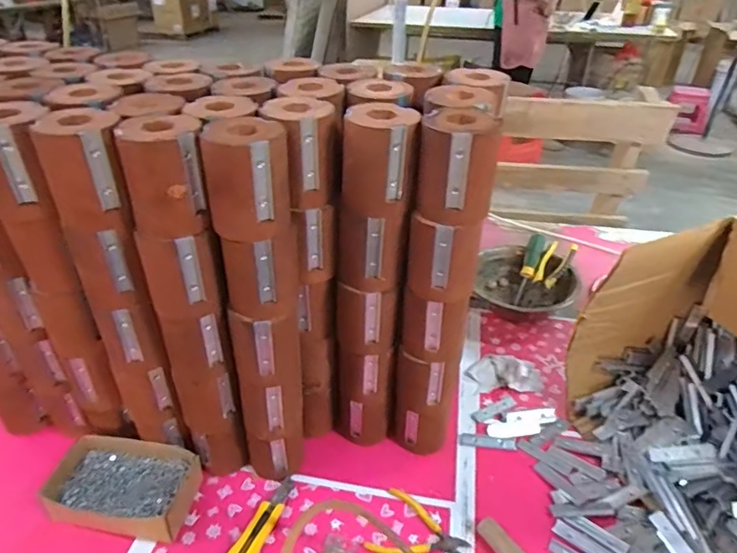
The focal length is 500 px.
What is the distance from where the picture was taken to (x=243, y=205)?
0.477m

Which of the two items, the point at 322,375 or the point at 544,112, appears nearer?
the point at 322,375

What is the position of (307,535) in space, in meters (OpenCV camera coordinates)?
(-0.079, 0.333, 0.638)

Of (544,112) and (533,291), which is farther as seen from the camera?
(544,112)

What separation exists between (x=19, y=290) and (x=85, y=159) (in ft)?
0.798

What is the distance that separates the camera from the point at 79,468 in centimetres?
67.1

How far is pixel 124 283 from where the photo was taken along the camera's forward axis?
545mm

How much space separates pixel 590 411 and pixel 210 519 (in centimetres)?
57.1

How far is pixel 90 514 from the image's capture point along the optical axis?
2.033ft

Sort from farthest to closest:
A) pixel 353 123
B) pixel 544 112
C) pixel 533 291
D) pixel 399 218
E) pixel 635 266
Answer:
pixel 544 112 > pixel 533 291 > pixel 635 266 > pixel 399 218 > pixel 353 123

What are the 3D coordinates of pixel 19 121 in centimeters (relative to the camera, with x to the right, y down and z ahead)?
(-33.8, -14.9, 47.3)

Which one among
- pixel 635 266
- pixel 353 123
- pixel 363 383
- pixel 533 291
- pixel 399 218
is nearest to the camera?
pixel 353 123

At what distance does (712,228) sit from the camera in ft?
2.003

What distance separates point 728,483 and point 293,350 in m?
0.569

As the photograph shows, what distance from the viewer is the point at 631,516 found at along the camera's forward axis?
2.141 feet

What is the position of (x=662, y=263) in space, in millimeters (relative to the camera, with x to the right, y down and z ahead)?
(365, -16, 632)

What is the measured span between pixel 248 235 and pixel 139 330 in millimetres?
201

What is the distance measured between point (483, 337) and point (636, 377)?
260mm

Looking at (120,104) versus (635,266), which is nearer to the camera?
(120,104)

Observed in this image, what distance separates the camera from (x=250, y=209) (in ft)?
1.569

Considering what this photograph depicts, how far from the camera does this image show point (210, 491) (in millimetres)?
685

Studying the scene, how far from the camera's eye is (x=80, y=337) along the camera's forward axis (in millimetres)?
621

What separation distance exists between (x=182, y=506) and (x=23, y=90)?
0.543 m
